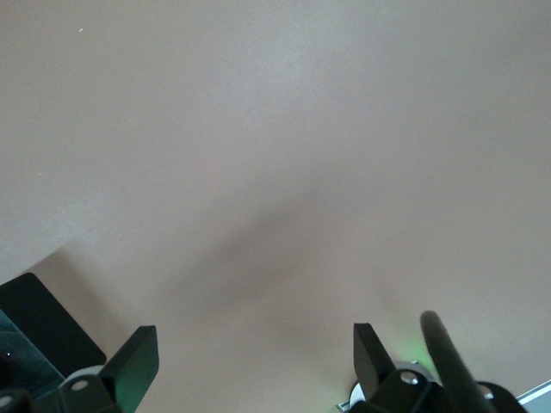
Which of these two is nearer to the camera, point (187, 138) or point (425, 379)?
point (425, 379)

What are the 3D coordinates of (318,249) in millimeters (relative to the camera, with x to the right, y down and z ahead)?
(72, 75, 591)

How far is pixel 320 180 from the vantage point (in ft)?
1.83

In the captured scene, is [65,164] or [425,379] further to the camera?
[65,164]

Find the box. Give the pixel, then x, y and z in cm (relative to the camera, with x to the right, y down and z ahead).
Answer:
[34,326], at (-39.3, 19.2, 53.4)

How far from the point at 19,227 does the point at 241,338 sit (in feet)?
1.45

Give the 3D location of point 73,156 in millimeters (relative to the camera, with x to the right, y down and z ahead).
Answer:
(-336, -85, 543)

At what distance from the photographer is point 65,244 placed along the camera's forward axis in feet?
1.91

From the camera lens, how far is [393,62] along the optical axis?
1.688 feet

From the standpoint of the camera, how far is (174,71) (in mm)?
514

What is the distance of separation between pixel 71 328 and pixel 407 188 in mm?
645

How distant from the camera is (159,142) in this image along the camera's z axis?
0.54 m

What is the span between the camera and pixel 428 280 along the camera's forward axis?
0.61 meters

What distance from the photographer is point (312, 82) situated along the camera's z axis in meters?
0.52

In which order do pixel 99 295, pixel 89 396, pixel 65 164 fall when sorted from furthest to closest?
pixel 99 295 → pixel 65 164 → pixel 89 396

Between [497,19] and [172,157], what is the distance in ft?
1.79

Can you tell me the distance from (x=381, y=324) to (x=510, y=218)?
0.984 feet

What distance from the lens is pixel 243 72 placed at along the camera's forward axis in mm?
515
